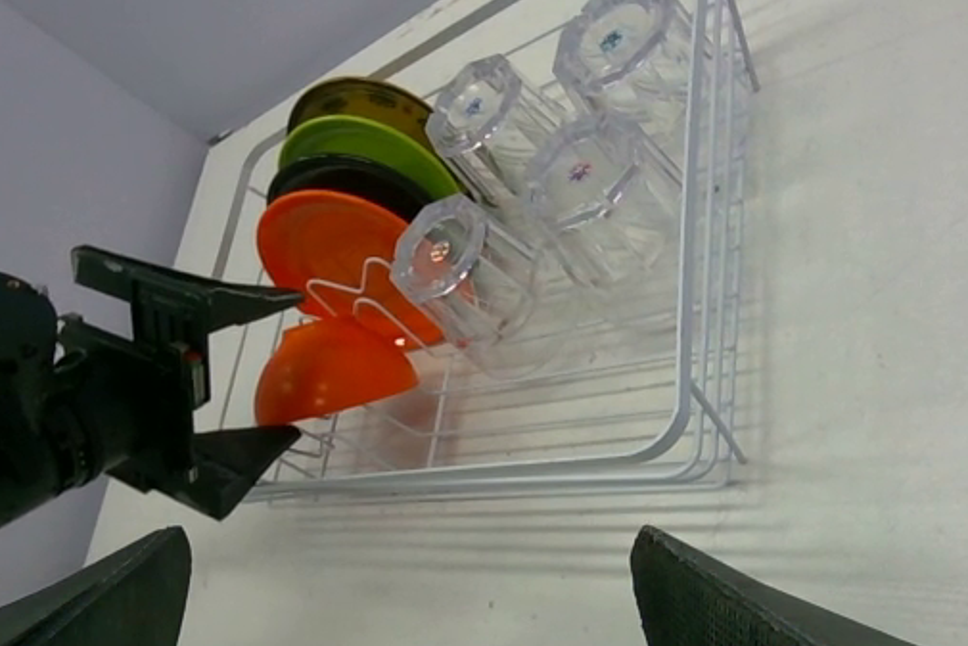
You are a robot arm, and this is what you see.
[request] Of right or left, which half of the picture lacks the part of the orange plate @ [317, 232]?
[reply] right
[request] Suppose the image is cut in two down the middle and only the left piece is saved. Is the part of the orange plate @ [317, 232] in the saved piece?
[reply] yes
